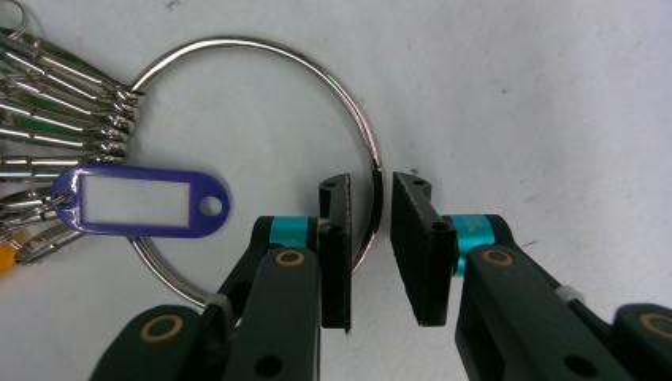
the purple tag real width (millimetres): 21
